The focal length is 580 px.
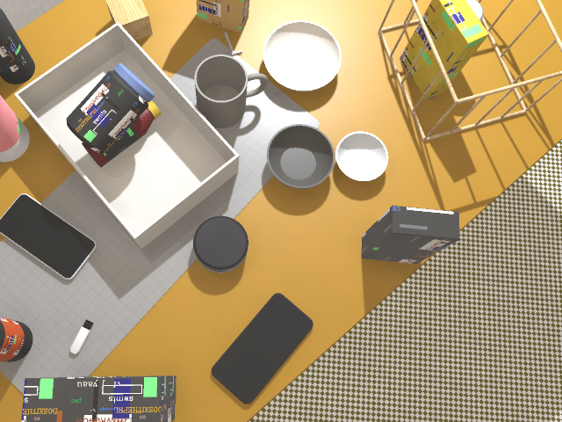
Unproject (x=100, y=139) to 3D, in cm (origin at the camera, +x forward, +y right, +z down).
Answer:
(83.0, -26.1, -10.4)

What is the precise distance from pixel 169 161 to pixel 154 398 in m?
0.42

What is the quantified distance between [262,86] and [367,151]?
0.21 metres

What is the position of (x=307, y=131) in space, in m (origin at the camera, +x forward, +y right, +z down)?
(0.960, 0.044, -0.130)

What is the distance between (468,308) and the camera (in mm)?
1651

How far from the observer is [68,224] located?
35.35 inches

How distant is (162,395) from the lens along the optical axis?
67.0cm

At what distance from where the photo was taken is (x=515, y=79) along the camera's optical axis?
1031 millimetres

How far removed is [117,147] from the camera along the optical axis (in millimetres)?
906

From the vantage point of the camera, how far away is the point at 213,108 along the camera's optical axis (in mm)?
903

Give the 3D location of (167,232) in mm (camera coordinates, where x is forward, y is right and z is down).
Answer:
(918, -181, 34)

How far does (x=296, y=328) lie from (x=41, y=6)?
0.91 meters

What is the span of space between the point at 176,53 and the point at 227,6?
0.12 meters

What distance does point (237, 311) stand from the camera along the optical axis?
35.32 inches

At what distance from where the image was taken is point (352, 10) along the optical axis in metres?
1.06

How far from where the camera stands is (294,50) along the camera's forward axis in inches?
40.30

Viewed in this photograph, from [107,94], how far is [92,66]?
0.18 m

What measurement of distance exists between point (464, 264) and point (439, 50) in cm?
90.2
